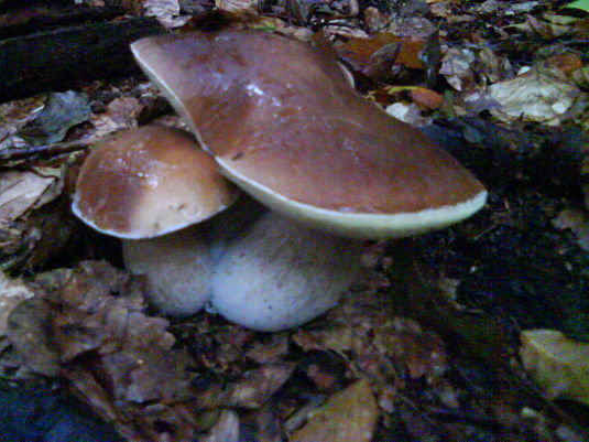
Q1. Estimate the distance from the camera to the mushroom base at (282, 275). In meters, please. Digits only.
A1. 0.276

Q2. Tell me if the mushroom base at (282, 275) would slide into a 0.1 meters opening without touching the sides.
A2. Yes.

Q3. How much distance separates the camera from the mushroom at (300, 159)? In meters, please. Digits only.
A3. 0.225

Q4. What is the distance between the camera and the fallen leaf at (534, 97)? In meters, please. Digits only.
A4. 0.375

